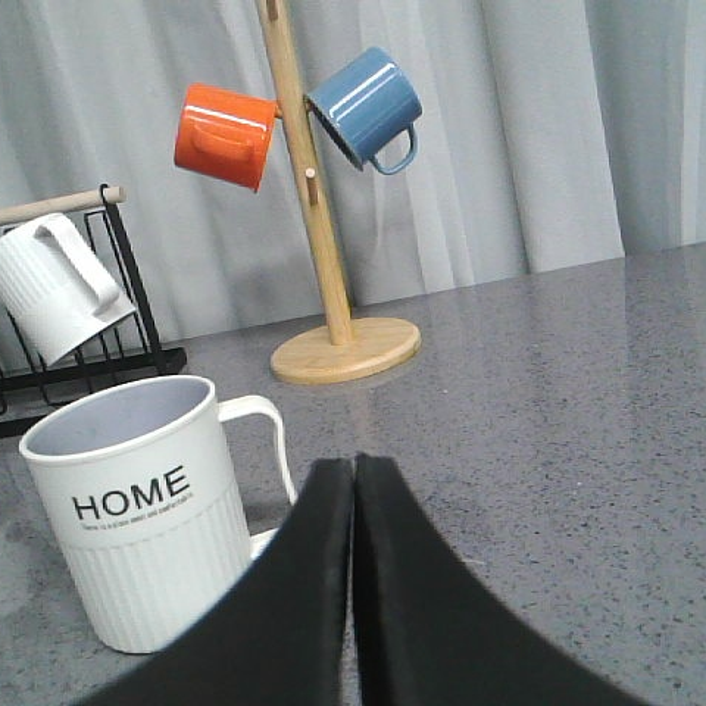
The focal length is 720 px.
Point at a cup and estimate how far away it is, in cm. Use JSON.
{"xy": [369, 102], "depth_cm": 56.4}
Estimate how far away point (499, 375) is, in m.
0.527
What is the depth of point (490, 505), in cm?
36.8
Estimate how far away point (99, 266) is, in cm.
55.7
